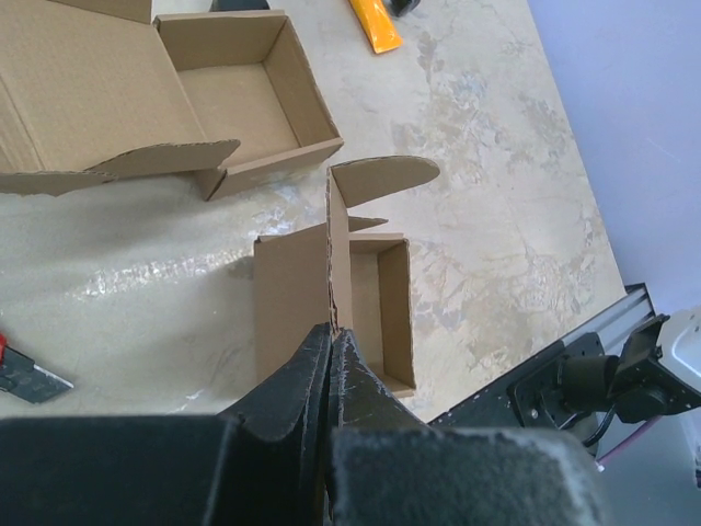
Of the surface at <473, 377> and the surface at <559, 183>, the camera is closer to the surface at <473, 377>.
The extra depth of the surface at <434, 52> over the surface at <290, 68> is 17 cm.
As the crow flies, the surface at <434, 52> to the surface at <559, 183> is 27 cm.
The actual distance between the surface at <68, 162> and the surface at <473, 377> is close to 39 cm.
